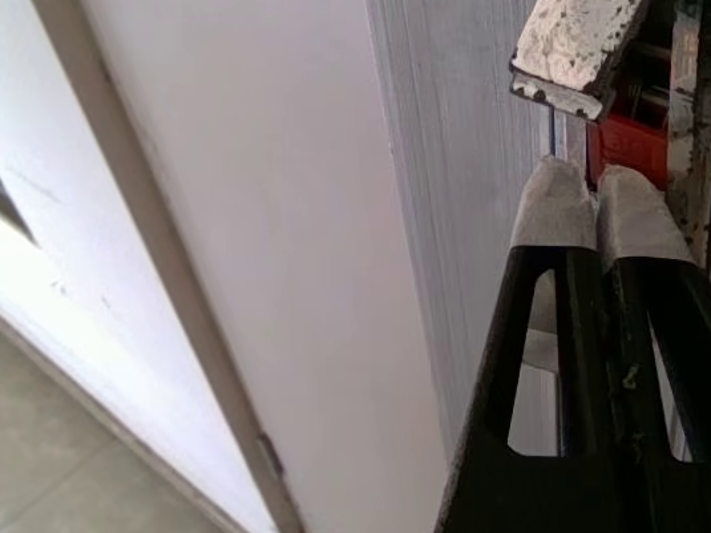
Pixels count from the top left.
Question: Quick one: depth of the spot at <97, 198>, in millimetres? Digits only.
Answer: 921

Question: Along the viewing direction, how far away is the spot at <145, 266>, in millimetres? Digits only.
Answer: 955

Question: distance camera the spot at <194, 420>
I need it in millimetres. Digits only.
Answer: 1222

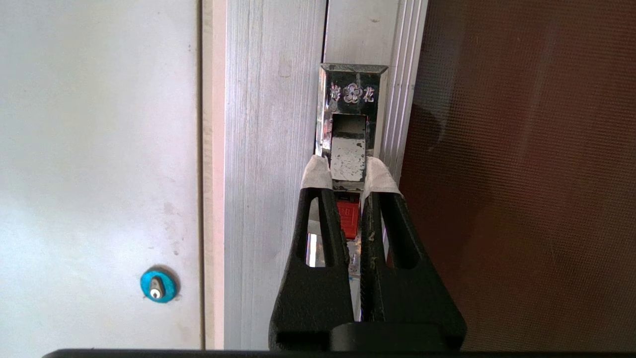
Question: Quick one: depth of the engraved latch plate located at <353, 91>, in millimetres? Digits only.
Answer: 121

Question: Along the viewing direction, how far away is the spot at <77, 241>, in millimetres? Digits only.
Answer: 394

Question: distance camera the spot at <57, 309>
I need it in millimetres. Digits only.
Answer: 419

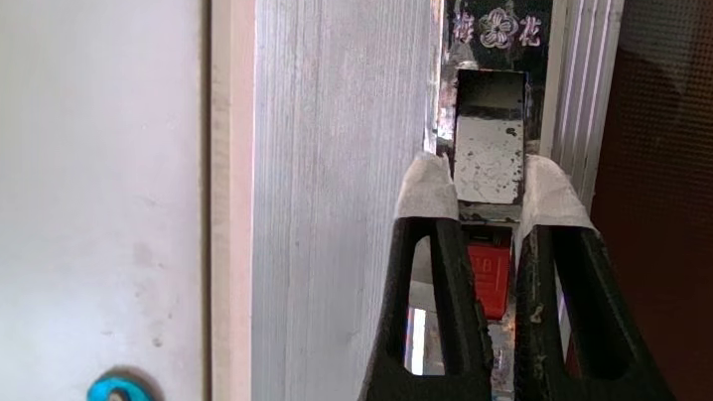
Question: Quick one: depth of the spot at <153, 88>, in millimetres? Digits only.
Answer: 366

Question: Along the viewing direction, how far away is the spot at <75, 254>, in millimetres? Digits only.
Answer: 403

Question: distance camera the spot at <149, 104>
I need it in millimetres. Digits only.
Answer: 370

